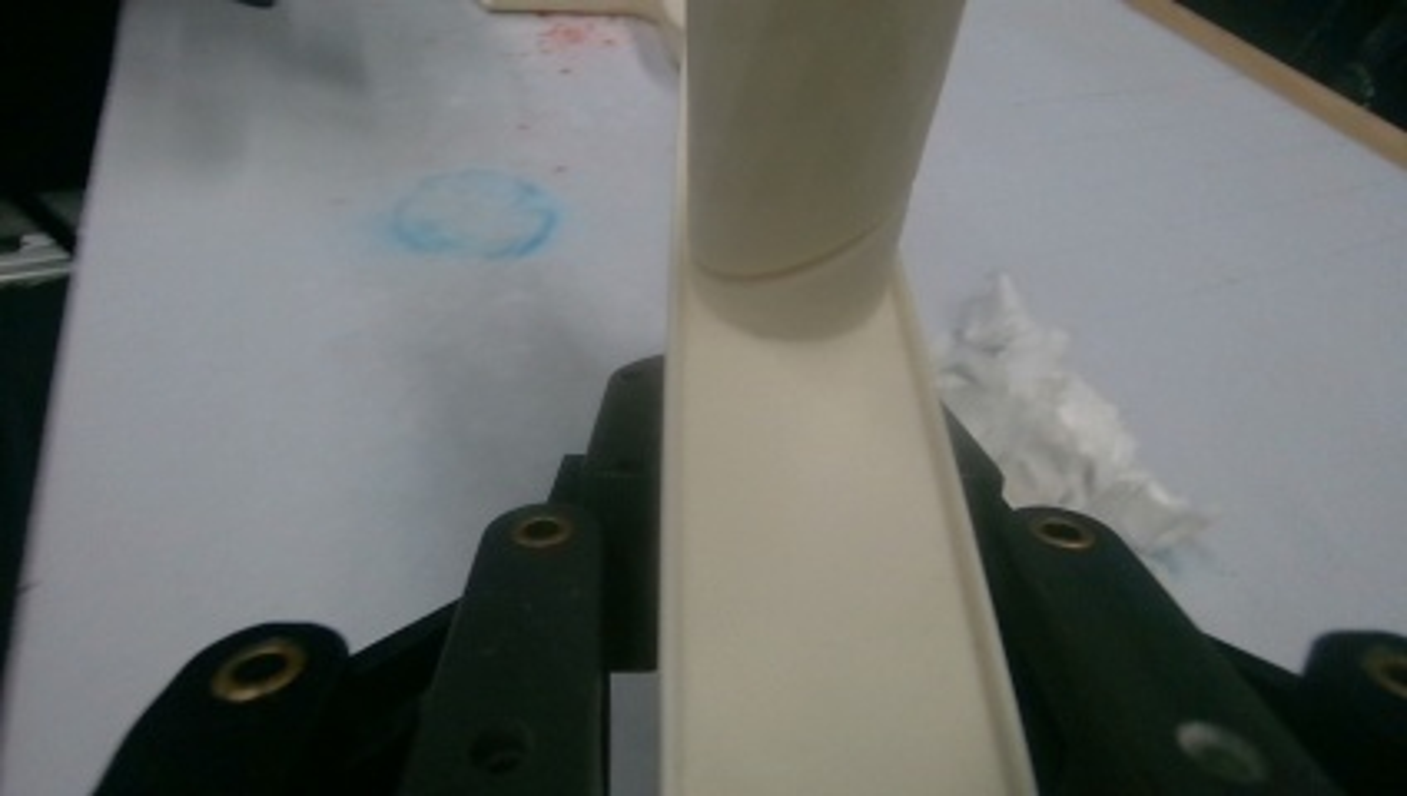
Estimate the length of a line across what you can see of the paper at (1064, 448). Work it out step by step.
Physical size ≈ 8.6 cm
Edge pixels: (958, 320), (1168, 573)
Apparent size = √((1168 − 958)² + (573 − 320)²) = 329 px
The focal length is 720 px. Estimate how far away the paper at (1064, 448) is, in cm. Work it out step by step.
Depth = focal length × physical size / apparent size = 720 × 8.6 / 329 = 18.8 cm
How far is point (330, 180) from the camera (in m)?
0.228
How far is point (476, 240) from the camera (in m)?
0.217
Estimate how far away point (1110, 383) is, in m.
0.208
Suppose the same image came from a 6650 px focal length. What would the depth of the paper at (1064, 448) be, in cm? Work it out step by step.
Depth = focal length × physical size / apparent size = 6650 × 8.6 / 329 = 173.8 cm
